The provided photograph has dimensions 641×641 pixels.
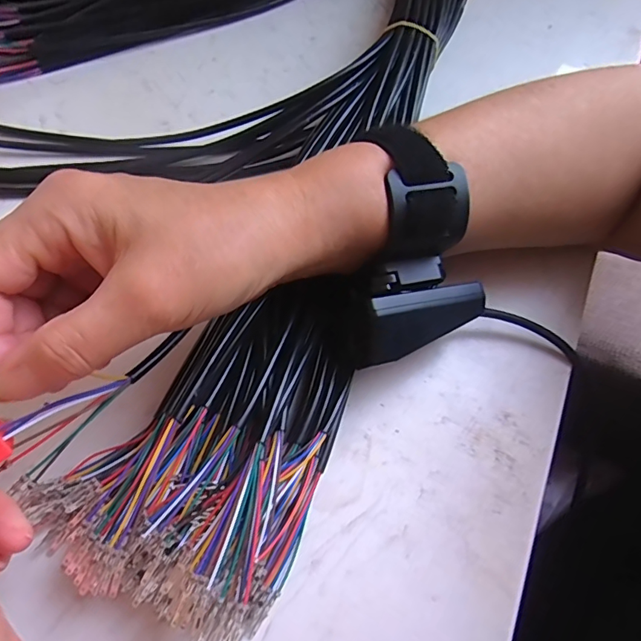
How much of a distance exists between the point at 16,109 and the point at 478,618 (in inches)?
15.52

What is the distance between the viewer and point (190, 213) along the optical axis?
0.503 feet

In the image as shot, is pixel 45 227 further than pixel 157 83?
No

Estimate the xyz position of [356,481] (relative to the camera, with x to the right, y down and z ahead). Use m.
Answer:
(0.016, 0.075, 0.226)

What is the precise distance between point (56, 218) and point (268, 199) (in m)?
0.071

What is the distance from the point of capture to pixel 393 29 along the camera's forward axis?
1.041 feet

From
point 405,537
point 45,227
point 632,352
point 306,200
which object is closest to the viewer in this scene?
point 45,227

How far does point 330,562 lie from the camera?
0.686 ft

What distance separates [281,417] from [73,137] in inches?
9.17

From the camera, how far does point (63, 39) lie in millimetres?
311

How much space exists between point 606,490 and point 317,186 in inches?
15.00

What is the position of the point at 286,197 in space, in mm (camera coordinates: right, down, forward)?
(-13, -45, 172)

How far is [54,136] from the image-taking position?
0.290 m

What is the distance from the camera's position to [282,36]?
0.358 m

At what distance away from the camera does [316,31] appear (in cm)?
36.3

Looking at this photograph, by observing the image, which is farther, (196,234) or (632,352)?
(632,352)

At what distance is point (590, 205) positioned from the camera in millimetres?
240

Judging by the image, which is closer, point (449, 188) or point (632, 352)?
point (449, 188)

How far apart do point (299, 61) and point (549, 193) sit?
0.701 ft

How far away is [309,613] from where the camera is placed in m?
0.200

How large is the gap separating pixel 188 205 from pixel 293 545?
14.9 centimetres

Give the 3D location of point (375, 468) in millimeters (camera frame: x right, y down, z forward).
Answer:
(25, 70, 230)

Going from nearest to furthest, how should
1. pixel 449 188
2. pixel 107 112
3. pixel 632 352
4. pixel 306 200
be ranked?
pixel 306 200, pixel 449 188, pixel 107 112, pixel 632 352
